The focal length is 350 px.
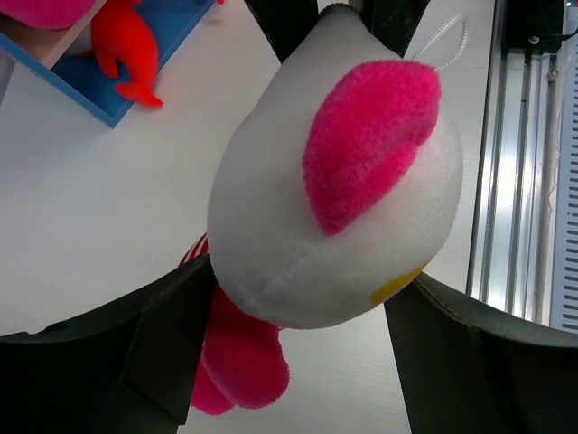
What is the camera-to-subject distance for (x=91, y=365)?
63 millimetres

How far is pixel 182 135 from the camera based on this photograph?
0.49 m

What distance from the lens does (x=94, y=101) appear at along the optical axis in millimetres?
500

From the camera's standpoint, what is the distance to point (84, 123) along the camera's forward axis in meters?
0.51

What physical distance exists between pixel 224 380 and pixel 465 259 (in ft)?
1.23

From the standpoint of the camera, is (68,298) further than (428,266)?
Yes

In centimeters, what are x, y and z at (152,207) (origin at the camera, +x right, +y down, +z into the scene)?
(-19.2, -1.4, 47.6)

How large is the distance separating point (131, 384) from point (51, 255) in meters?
0.50

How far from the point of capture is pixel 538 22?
45.6cm

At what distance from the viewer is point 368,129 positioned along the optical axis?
0.227ft

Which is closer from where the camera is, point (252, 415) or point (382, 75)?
point (382, 75)

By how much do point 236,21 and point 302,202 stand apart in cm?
52.8

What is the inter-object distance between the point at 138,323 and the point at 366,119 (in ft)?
0.22

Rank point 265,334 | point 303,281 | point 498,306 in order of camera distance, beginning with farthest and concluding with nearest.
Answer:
point 498,306 > point 265,334 > point 303,281

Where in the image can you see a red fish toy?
(126, 45)

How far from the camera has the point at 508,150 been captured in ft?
1.45

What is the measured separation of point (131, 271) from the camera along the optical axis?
46.3cm

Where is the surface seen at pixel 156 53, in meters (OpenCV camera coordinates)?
(-0.188, -0.224, 0.480)
